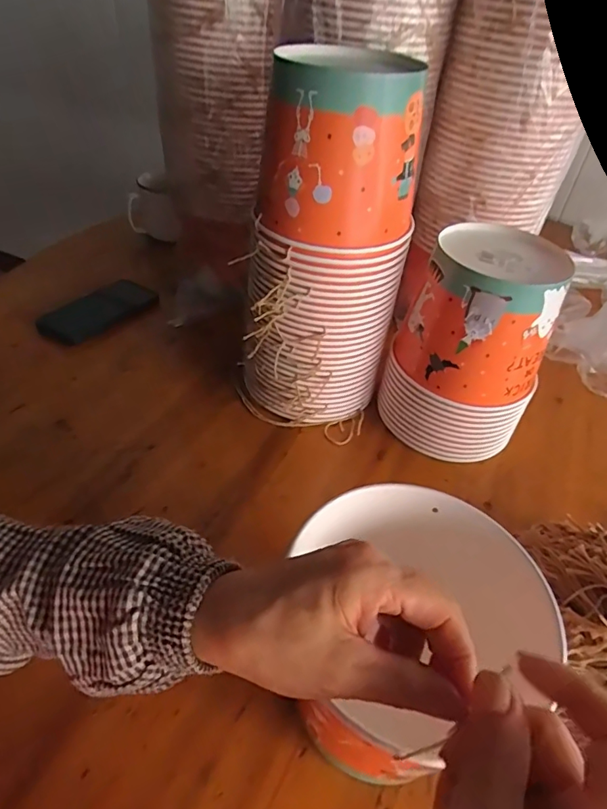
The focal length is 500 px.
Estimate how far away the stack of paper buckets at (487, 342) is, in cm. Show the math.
Endpoints: (510, 227), (432, 458)
Real span ~ 26.1 cm
Span in the image = sqrt((510 - 432)**2 + (458 - 227)**2) = 244 px
Distance = focal length * real span / span in the image = 500 * 26.1 / 244 = 53.5 cm
